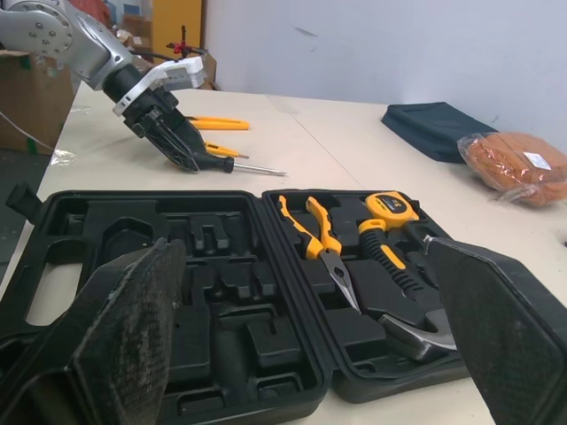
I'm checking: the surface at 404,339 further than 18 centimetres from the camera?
Yes.

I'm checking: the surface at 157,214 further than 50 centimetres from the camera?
No.

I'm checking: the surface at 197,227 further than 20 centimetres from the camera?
Yes.

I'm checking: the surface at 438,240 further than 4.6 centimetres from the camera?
Yes.

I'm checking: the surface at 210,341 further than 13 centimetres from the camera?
Yes.

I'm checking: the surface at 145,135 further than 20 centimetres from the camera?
Yes.

